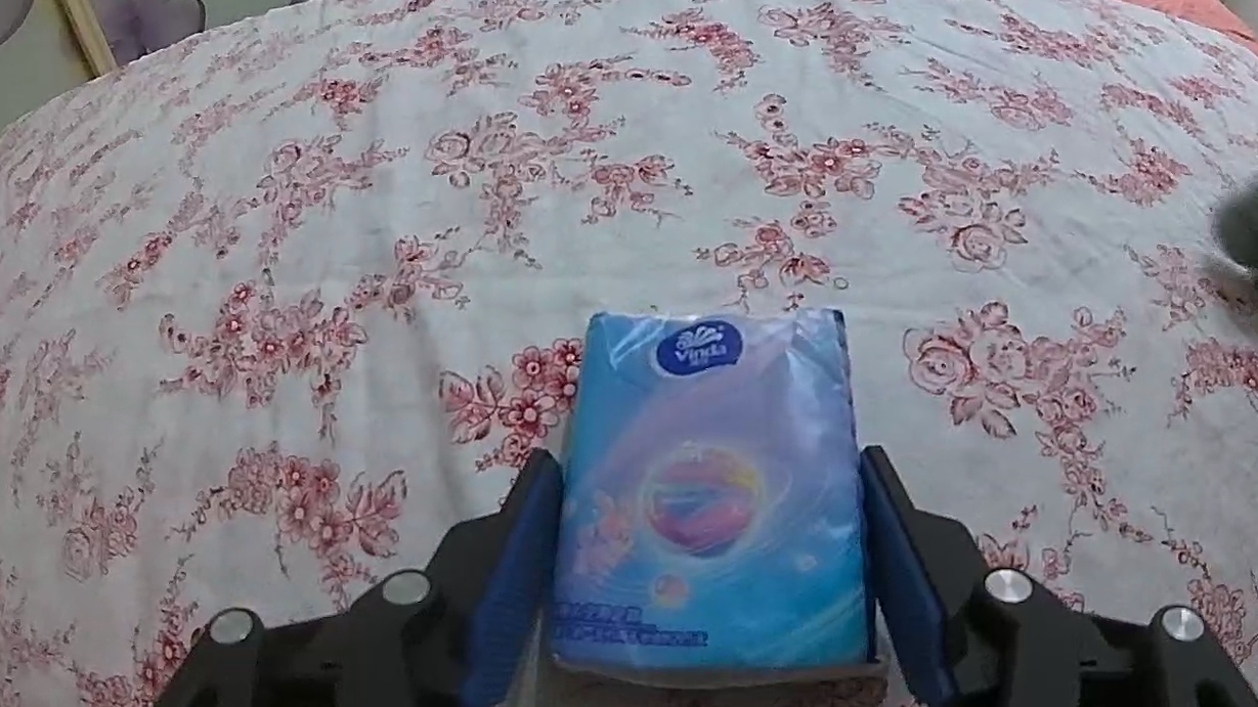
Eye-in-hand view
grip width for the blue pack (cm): 5.0
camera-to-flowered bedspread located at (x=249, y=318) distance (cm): 15.3
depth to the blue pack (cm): 9.8
